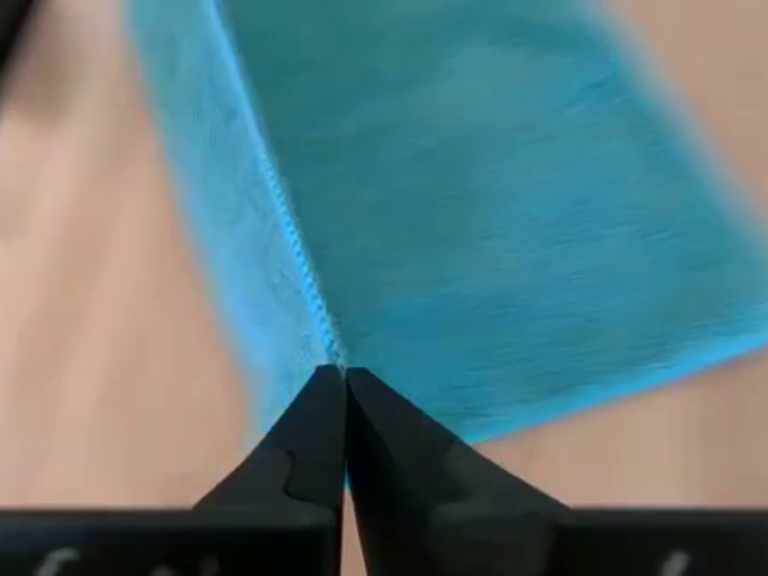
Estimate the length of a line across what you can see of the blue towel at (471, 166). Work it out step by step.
Real size ≈ 19.8 cm
Edge pixels: (202, 254), (664, 104)
Size in pixels = √((664 - 202)² + (254 - 104)²) = 486 px
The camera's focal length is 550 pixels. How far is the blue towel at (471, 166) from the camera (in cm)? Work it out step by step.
Distance = focal length · real size / size in pixels = 550 · 19.8 / 486 = 22.4 cm
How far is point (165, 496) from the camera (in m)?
0.21
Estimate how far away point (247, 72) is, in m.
0.26
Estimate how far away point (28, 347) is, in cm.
24.6
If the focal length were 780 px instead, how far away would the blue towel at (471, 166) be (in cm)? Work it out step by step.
Distance = focal length · real size / size in pixels = 780 · 19.8 / 486 = 31.8 cm
